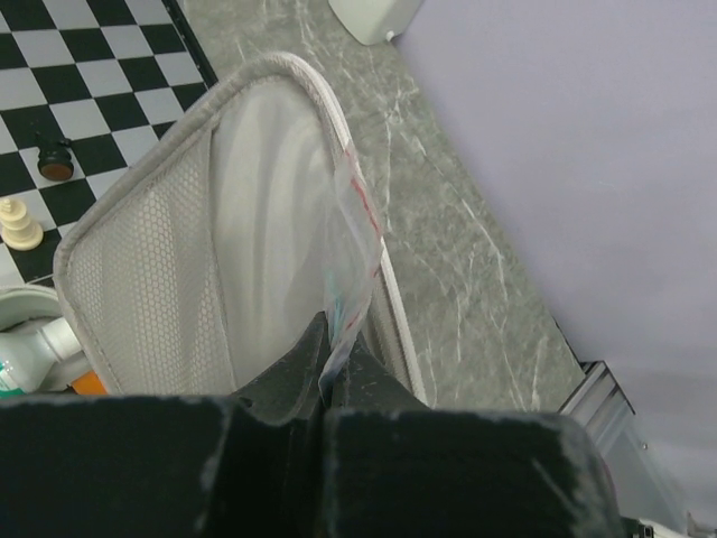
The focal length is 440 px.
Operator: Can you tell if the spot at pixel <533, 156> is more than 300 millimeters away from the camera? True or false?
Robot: true
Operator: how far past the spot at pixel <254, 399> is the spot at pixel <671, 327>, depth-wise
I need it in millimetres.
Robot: 483 millimeters
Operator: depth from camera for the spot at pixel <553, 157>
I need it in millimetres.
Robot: 578 millimeters
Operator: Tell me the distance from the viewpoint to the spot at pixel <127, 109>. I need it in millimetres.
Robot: 403 millimeters
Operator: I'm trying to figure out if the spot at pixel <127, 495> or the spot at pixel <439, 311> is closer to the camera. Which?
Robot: the spot at pixel <127, 495>
